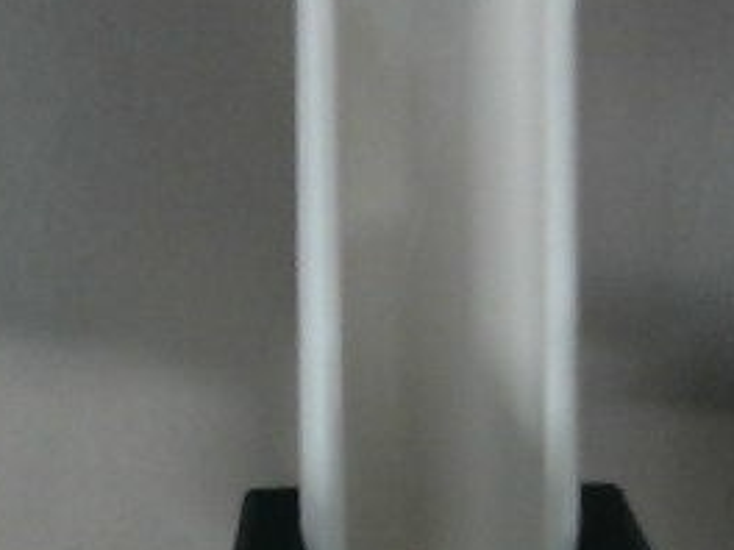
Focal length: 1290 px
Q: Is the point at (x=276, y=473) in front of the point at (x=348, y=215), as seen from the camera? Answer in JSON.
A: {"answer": false}
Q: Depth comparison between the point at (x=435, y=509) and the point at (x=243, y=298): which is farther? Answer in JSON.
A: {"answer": "point at (x=243, y=298)"}
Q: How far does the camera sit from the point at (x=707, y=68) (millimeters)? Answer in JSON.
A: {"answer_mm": 212}
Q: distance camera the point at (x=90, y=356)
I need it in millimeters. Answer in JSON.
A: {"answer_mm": 217}
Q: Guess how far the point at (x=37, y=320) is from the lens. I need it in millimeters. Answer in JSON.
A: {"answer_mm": 216}
